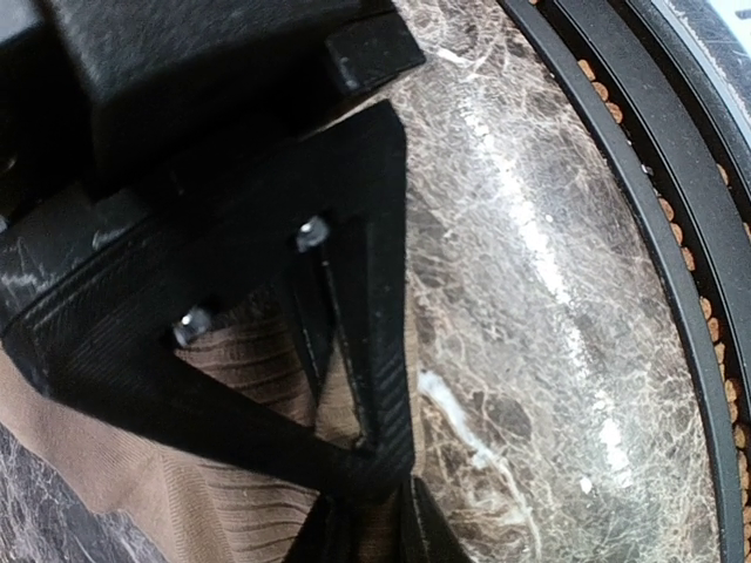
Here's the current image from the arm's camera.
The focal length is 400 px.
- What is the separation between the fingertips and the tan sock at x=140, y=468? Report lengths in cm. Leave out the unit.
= 8.8
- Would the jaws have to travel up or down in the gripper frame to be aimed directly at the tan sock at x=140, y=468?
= down
